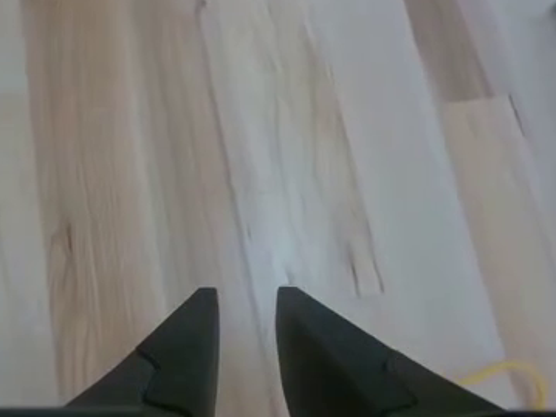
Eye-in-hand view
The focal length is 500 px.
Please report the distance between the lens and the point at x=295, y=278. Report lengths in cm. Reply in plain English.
Estimated at 20.4cm.
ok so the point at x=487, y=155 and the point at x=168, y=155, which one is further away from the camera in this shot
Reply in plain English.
The point at x=487, y=155, I'd say.
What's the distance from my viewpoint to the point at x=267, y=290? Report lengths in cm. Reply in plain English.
Approximately 20.0cm.
